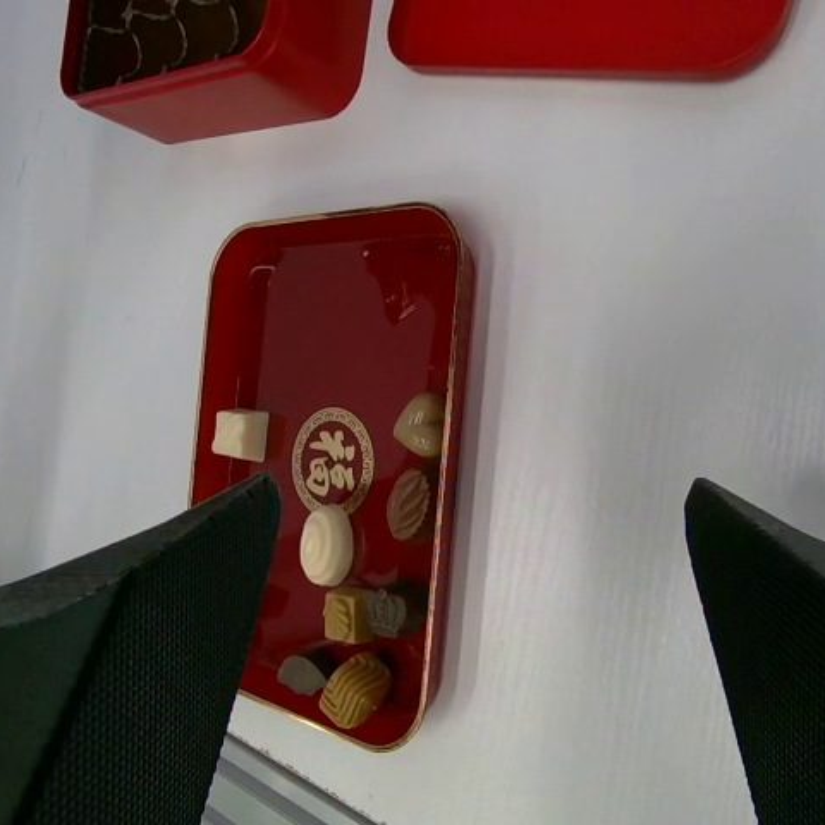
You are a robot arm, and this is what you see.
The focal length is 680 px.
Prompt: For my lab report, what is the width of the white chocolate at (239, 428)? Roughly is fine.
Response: Roughly 3 centimetres

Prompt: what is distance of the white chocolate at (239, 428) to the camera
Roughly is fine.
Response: Roughly 35 centimetres

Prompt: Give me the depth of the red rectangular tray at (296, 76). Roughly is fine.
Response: Roughly 32 centimetres

